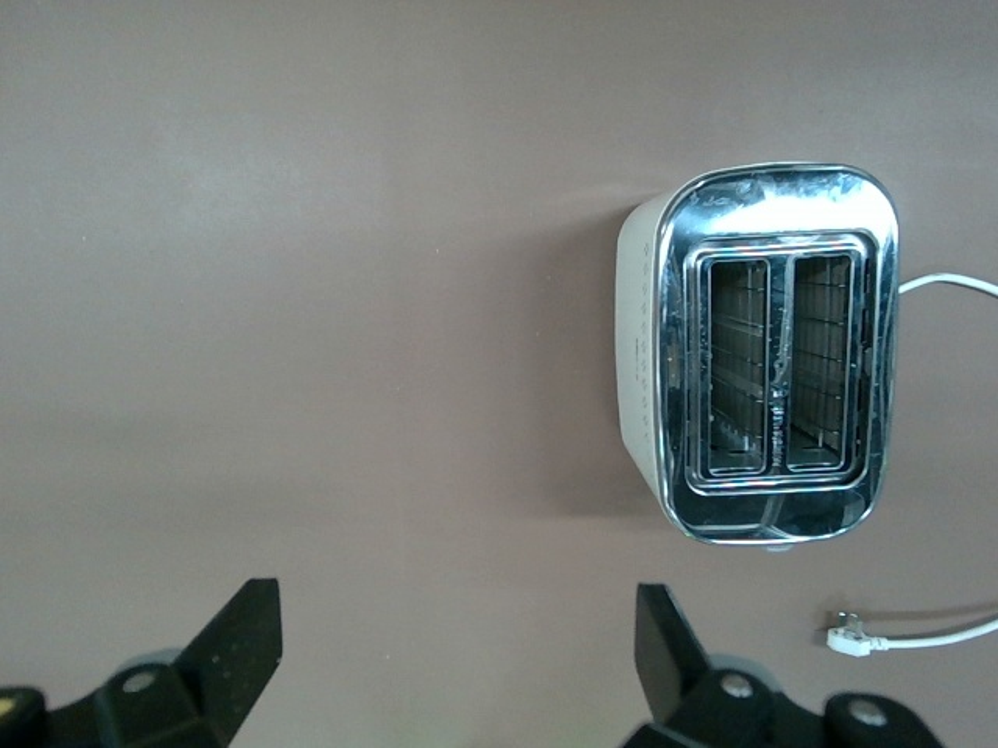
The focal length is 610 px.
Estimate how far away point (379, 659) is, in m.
0.62
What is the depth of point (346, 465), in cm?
58.5
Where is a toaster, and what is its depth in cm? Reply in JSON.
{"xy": [780, 351], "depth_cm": 39.0}
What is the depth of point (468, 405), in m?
0.57
